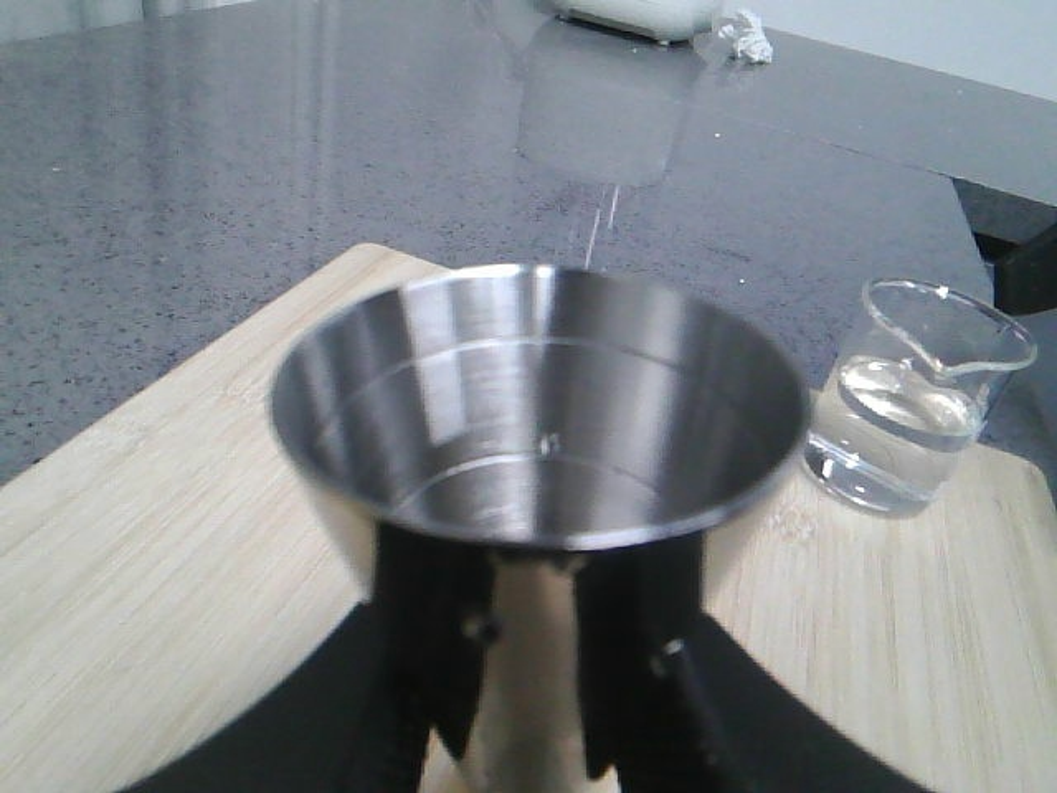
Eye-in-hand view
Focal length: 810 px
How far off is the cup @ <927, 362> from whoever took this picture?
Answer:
9.7 in
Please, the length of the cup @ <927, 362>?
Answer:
2.9 in
